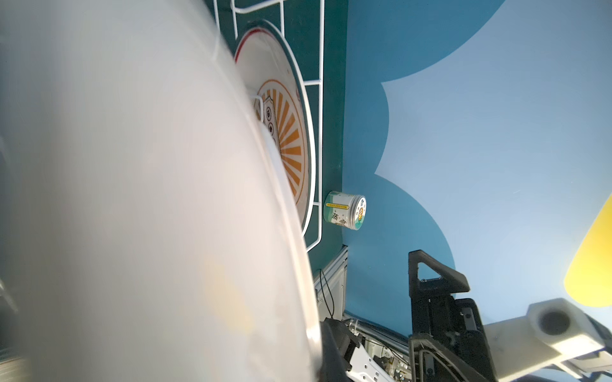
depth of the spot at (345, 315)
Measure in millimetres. about 861 mm
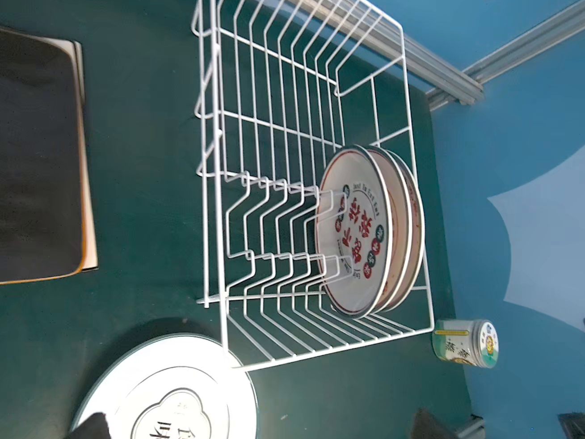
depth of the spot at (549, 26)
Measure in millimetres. about 672 mm
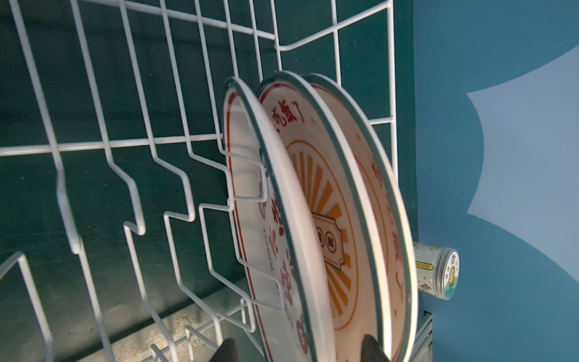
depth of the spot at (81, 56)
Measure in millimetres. about 174 mm
